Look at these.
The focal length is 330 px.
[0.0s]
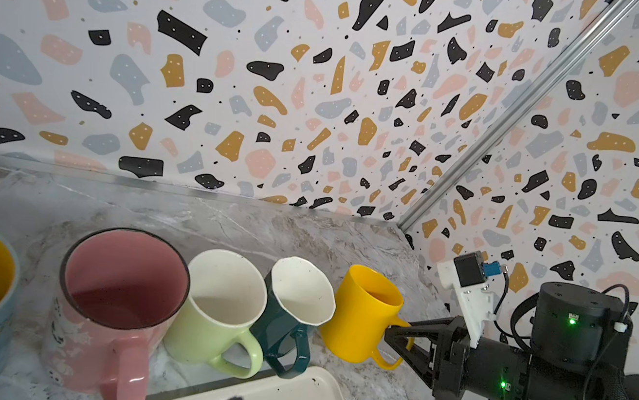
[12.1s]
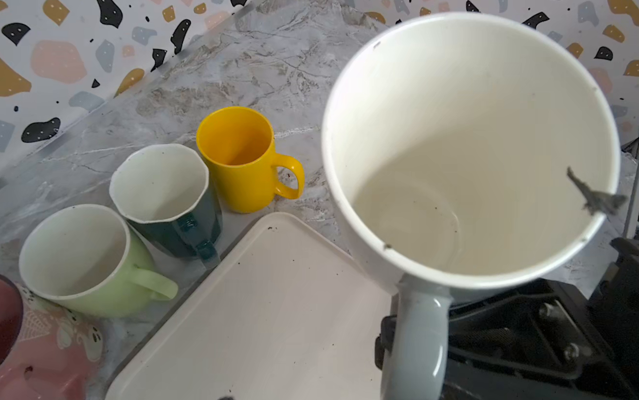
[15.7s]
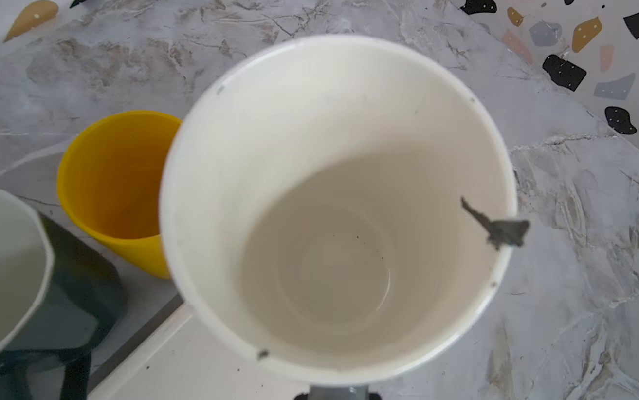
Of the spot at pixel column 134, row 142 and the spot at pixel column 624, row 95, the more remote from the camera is the spot at pixel column 624, row 95.
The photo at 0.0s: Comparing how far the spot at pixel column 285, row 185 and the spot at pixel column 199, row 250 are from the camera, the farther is the spot at pixel column 285, row 185.
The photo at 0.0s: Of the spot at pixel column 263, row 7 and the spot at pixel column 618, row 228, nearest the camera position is the spot at pixel column 263, row 7.
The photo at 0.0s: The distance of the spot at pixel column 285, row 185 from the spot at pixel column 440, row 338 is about 405 millimetres.
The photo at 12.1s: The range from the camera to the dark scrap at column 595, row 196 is 80 millimetres.
